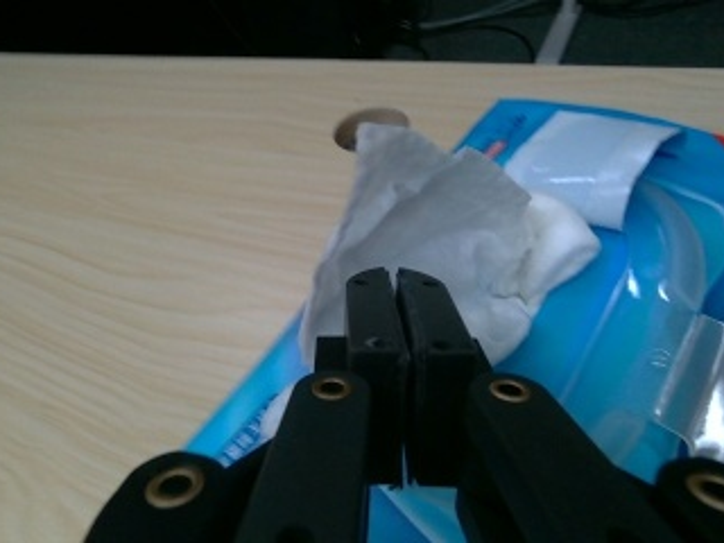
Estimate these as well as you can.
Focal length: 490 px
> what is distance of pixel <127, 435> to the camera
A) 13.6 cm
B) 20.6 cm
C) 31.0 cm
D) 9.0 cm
B) 20.6 cm
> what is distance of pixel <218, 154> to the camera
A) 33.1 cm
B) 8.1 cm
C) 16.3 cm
A) 33.1 cm
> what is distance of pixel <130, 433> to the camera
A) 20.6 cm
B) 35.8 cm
A) 20.6 cm
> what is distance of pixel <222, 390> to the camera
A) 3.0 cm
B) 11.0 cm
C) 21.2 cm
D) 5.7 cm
C) 21.2 cm
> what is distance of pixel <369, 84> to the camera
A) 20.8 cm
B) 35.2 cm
B) 35.2 cm
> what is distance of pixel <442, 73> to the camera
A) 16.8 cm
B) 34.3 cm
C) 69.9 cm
B) 34.3 cm
